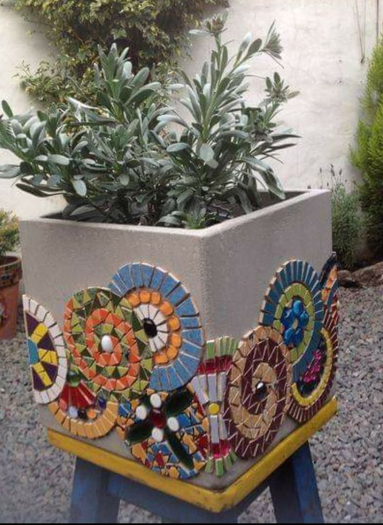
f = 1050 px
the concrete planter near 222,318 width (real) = 0.44 metres
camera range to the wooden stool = 1.75 metres
